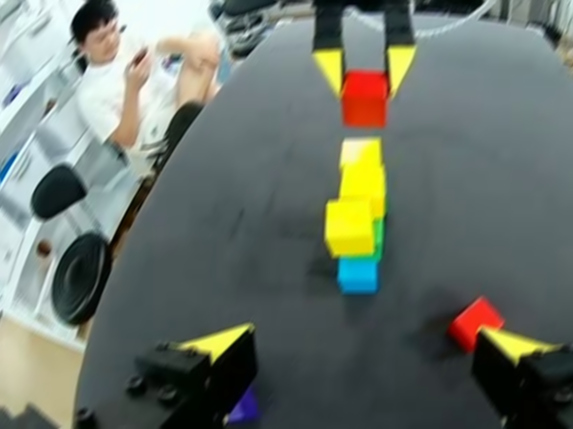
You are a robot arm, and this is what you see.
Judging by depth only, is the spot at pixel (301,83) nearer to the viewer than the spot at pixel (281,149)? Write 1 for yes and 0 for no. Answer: 0
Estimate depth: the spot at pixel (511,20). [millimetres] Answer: 1748 millimetres.
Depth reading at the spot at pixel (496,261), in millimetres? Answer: 229 millimetres.
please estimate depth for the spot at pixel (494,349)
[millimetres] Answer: 70 millimetres.
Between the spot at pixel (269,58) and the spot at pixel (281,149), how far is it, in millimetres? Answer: 312 millimetres.
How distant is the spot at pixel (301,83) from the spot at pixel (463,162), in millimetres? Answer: 305 millimetres.
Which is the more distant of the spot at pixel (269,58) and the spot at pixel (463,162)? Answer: The spot at pixel (269,58).
